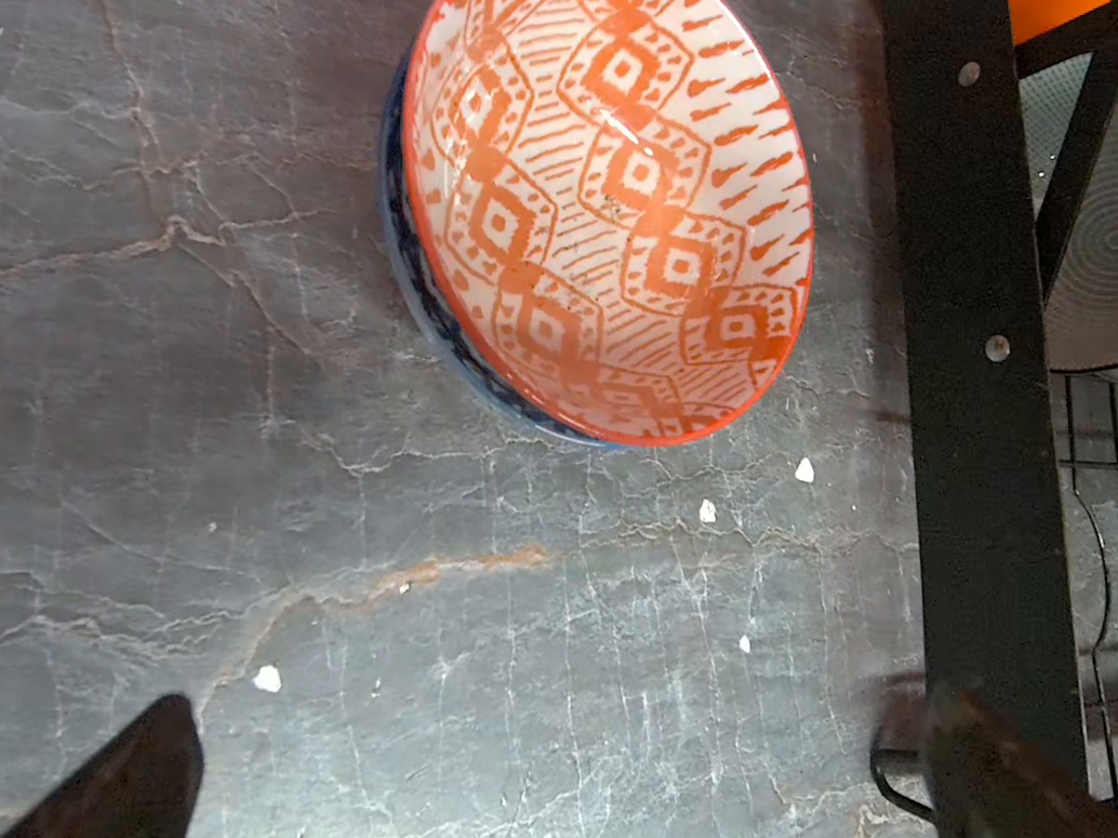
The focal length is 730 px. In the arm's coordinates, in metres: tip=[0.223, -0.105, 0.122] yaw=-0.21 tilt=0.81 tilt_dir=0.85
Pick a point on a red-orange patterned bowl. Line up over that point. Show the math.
Red-orange patterned bowl: at (602, 144)
Spot straight below the gripper: (354, 609)
Gap right in the picture ≈ 0.060 m
Gap up in the picture ≈ 0.123 m
Picture right, in the arm's axes = (cos(yaw), sin(yaw)) = (cos(-0.21), sin(-0.21)) = (0.978, -0.208)
Picture up, in the arm's axes = (-sin(yaw), cos(yaw)) = (0.208, 0.978)
Move = gap right × picture right + gap up × picture up = 0.060 × (0.978, -0.208) + 0.123 × (0.208, 0.978) = (0.084, 0.108) m
New position = tip + move = (0.223, -0.105) + (0.084, 0.108) = (0.307, 0.003) m
Distance to move = √(0.084² + 0.108²) = 0.137 m
Lined up before the move (within 0.02 m)? 0.137 ≥ 0.02, so no
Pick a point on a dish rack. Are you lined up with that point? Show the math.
Dish rack: at (1100, 617)
Spot straight below the gripper: (354, 609)
Gap right in the picture ≈ 0.348 m
Gap up in the picture ≈ -0.029 m
Picture right, in the arm's axes = (cos(yaw), sin(yaw)) = (cos(-0.21), sin(-0.21)) = (0.978, -0.208)
Picture up, in the arm's axes = (-sin(yaw), cos(yaw)) = (0.208, 0.978)
Move = gap right × picture right + gap up × picture up = 0.348 × (0.978, -0.208) + (-0.029) × (0.208, 0.978) = (0.334, -0.101) m
New position = tip + move = (0.223, -0.105) + (0.334, -0.101) = (0.557, -0.206) m
Distance to move = √(0.334² + (-0.101)²) = 0.349 m
Lined up (within 0.02 m)? 0.349 ≥ 0.02, so no
